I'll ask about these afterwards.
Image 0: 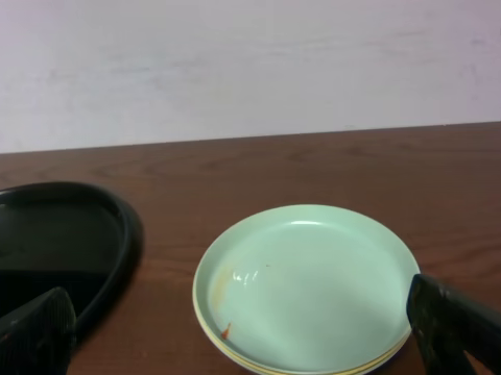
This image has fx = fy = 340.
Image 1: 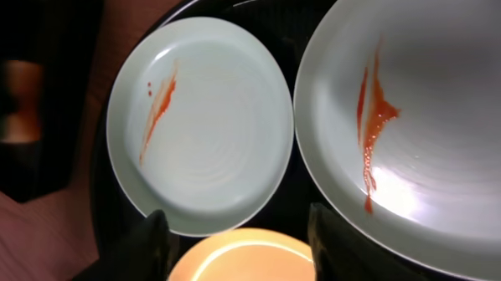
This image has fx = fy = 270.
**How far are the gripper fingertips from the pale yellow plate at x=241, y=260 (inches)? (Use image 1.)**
~5.8in.

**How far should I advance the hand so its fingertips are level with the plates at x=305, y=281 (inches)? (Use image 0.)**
~6.7in.

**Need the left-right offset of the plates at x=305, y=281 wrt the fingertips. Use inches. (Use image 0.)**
Right: 2.6in.

